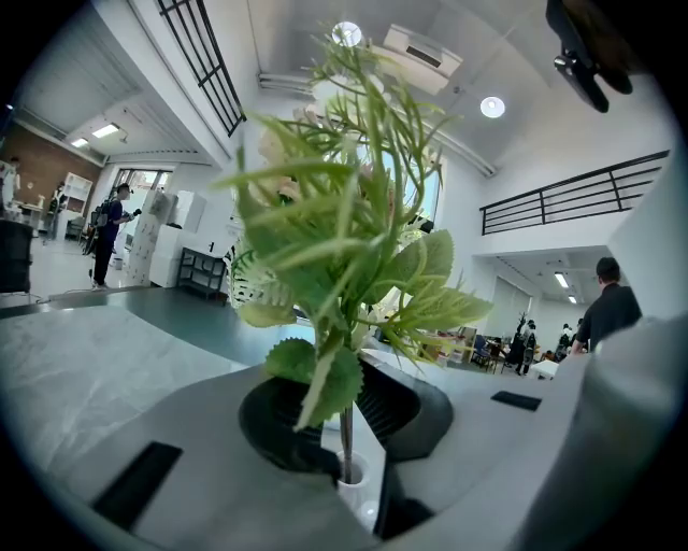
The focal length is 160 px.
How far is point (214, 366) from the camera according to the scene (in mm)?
286

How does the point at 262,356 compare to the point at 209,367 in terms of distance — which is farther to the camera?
the point at 262,356

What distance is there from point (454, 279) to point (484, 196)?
106.71 inches

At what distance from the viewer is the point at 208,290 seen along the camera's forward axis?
2259mm

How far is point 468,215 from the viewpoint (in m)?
3.376

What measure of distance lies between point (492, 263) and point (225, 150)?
22.363ft

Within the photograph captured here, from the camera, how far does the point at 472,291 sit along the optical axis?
11.332 ft

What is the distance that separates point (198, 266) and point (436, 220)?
16.331 feet

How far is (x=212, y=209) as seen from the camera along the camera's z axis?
244.7 cm

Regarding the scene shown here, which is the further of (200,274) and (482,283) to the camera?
(482,283)

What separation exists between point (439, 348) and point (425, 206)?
3.085 meters

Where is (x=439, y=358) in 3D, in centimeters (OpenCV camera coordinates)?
(159.3, 139.3, 225.0)

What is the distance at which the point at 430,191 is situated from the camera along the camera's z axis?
11.469ft

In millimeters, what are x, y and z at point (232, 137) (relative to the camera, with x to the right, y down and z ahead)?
(-2272, -2858, 2408)

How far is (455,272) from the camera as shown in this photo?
3.333 m

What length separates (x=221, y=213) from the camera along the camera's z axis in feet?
8.155

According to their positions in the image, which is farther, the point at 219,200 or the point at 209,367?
the point at 219,200
